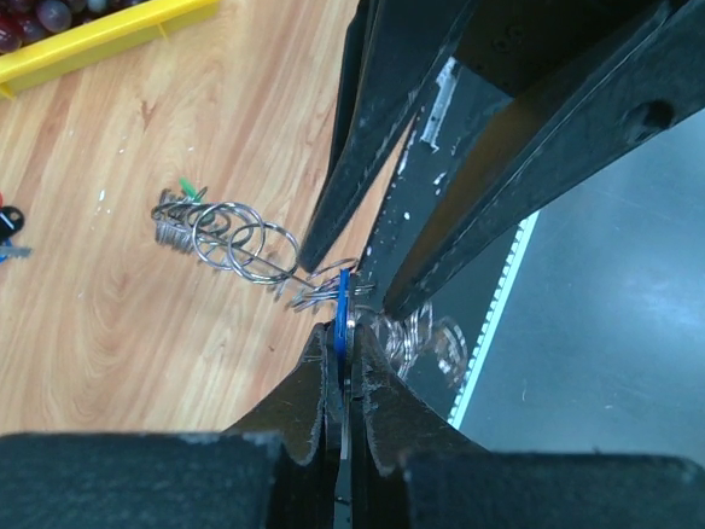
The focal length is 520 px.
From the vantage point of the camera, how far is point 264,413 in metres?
0.084

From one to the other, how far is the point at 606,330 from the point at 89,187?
17.94 inches

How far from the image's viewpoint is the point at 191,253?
16.40 inches

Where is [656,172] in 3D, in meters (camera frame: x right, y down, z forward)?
(0.276, -0.084, 0.473)

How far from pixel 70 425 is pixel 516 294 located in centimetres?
38.3

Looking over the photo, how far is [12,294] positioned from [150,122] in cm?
17.2

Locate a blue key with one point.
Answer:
[341,307]

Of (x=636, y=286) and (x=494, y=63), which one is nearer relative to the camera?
(x=494, y=63)

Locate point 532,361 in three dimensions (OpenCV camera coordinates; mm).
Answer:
(159, 86, 458)

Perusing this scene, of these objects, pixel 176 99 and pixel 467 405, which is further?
pixel 467 405

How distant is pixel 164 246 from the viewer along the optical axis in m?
0.412

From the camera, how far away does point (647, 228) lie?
0.473 m

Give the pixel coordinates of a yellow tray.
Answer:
(46, 56)

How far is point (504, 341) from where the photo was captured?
454mm

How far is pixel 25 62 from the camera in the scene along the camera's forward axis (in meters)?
0.345

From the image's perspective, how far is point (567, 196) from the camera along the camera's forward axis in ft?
1.515

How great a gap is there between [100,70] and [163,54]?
0.165ft

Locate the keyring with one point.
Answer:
[229,234]

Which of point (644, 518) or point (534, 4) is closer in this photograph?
point (644, 518)

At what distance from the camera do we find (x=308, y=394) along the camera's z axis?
3.65 inches
